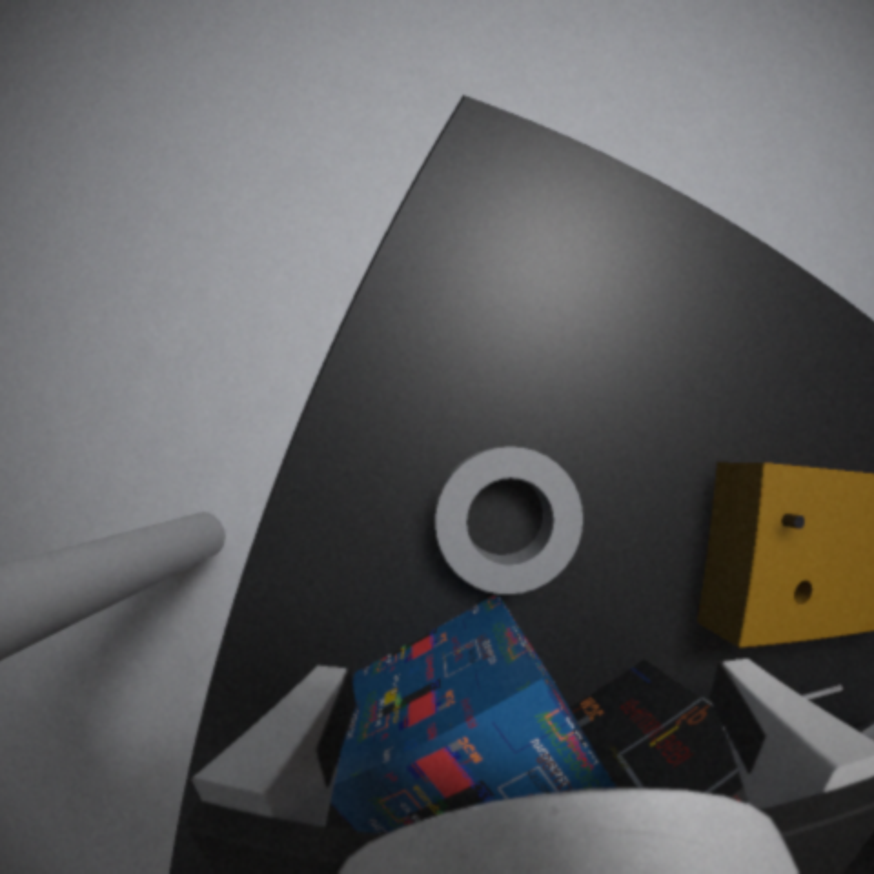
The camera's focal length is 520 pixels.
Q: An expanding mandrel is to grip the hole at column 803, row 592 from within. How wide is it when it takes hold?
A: 1.1 centimeters.
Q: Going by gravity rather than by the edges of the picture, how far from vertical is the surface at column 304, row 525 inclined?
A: 90°.
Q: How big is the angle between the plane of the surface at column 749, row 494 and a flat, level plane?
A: 90°.
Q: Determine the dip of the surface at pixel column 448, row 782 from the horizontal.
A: 0°.
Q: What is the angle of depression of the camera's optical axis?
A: 88°.
